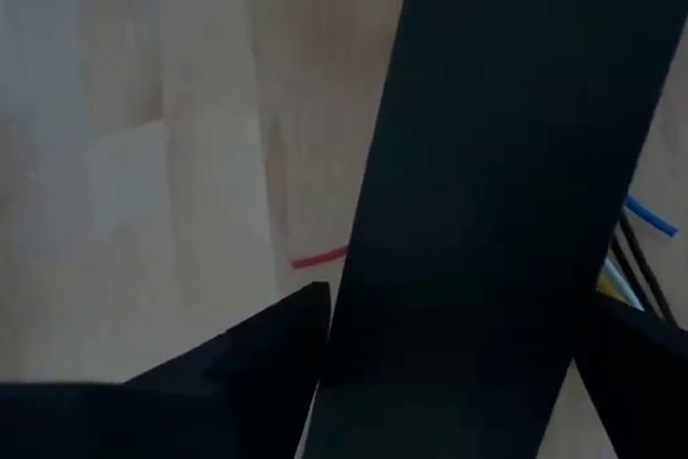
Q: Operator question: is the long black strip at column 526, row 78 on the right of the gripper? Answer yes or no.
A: yes
